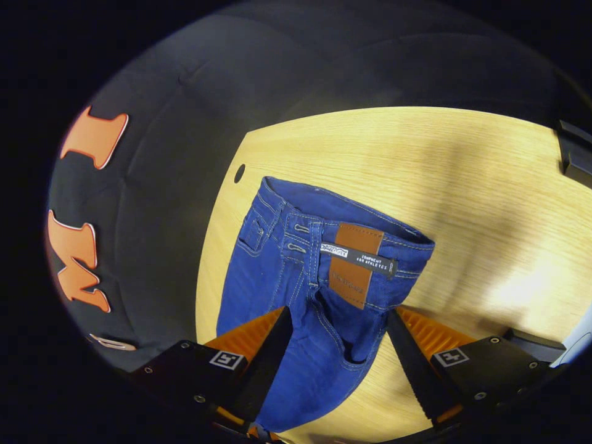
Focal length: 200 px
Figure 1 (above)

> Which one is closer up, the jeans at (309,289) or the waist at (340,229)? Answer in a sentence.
It's the waist.
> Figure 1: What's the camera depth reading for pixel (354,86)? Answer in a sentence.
It's about 0.483 meters away.
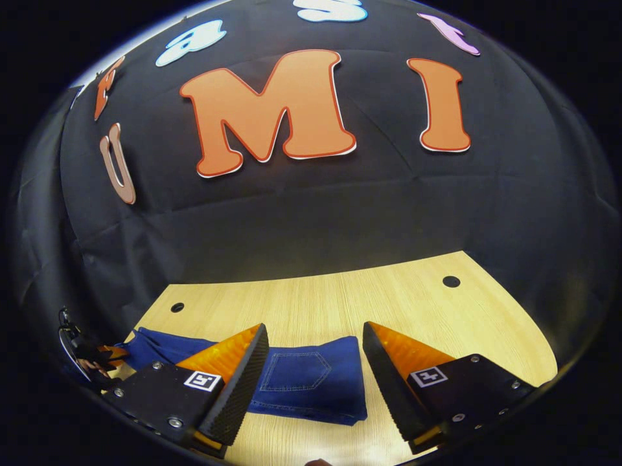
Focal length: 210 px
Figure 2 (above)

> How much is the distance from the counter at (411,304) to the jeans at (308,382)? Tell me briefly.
Somewhere around 0.311 meters.
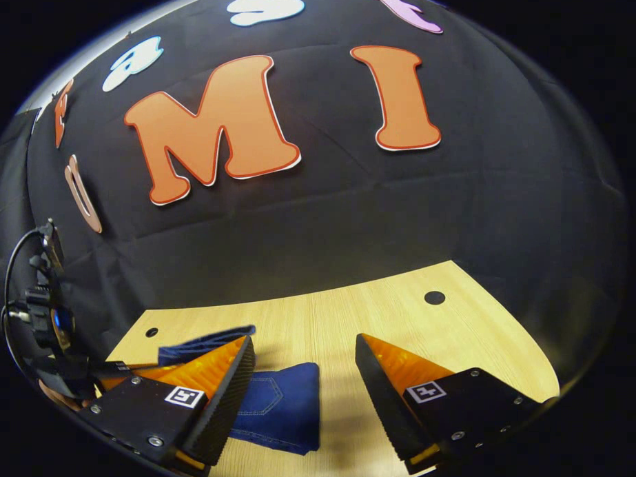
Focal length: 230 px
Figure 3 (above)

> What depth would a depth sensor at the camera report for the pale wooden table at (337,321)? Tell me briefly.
About 0.472 meters from the camera.
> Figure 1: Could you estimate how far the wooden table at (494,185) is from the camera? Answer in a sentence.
It's 0.086 meters away.
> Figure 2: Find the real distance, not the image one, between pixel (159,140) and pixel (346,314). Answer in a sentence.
They're about 0.661 meters apart.
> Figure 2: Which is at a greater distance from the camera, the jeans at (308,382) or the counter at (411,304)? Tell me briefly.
The counter, by depth.
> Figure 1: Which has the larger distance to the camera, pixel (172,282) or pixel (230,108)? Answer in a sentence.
Pixel (172,282) is farther.
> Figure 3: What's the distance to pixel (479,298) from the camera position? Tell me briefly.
About 0.414 meters.
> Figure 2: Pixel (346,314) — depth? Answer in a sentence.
I'd say 0.438 meters.
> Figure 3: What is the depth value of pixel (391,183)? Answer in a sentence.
The camera is 0.430 meters from pixel (391,183).
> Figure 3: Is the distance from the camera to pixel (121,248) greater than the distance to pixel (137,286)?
no
